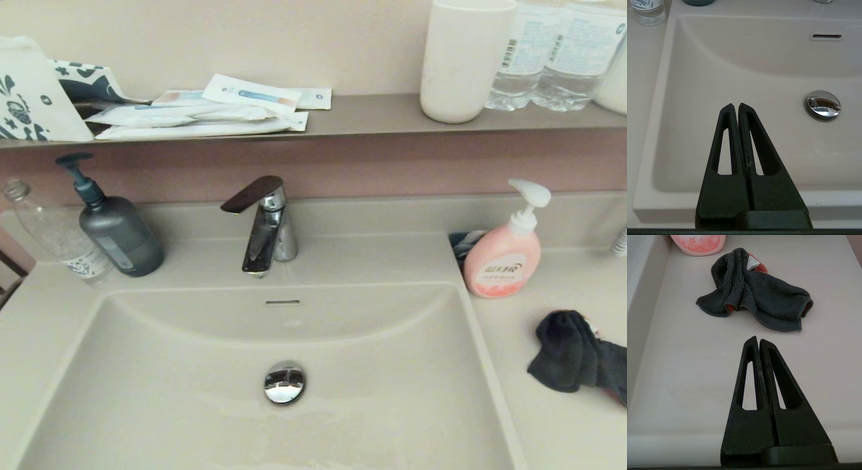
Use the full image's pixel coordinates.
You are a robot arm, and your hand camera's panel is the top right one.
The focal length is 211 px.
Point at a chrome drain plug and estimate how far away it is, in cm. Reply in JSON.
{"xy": [823, 105], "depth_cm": 42.5}
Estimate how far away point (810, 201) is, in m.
0.202
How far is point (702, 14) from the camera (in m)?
0.401
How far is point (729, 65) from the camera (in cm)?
46.2
